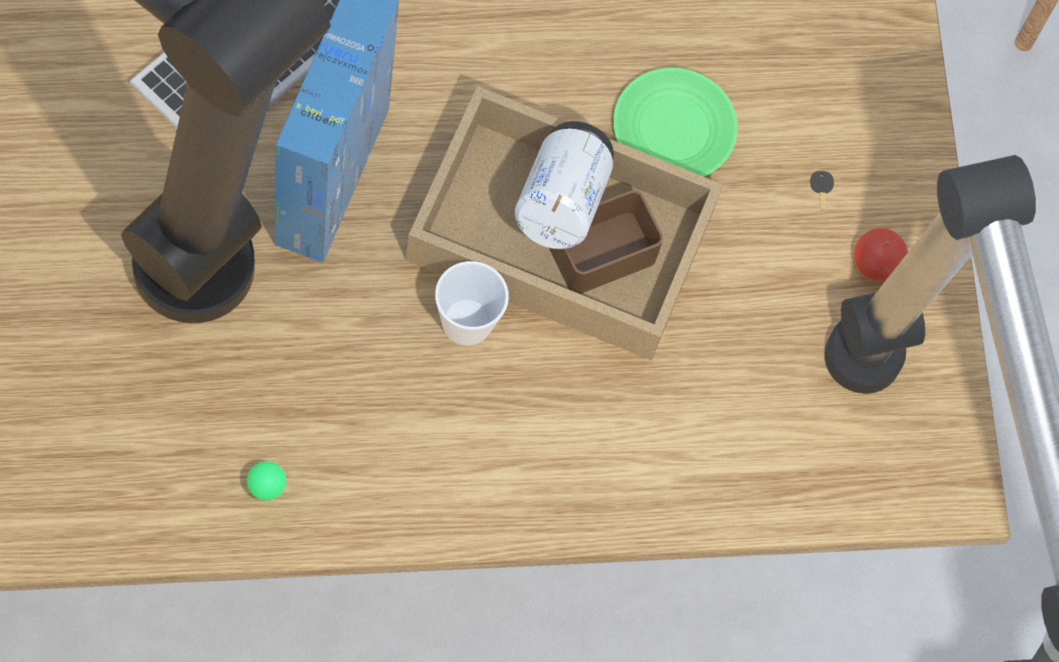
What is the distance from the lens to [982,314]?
4.045 metres

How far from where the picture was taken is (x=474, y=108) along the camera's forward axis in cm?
315.1

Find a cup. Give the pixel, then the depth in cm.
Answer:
[471, 301], 314.3 cm

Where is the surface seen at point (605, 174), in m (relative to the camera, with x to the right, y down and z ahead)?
(0.084, -0.174, 3.099)

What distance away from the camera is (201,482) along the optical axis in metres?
3.045

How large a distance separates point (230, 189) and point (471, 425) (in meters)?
0.455

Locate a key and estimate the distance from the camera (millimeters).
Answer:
[821,185], 3233 millimeters

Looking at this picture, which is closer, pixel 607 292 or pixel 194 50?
pixel 194 50

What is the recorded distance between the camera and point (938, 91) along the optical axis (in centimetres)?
329.4

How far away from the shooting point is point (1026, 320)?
2642mm

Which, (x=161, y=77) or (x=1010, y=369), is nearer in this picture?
(x=1010, y=369)

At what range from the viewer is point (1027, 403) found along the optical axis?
2654mm

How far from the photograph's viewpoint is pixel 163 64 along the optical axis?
3200 millimetres

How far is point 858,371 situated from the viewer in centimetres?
312.1

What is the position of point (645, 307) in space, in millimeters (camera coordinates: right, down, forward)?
(131, -27, 3161)

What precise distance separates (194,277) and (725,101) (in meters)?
0.675

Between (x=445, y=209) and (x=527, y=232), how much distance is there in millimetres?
145

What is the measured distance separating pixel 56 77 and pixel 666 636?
1197 mm

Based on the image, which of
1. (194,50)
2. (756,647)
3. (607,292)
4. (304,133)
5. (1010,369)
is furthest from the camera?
(756,647)
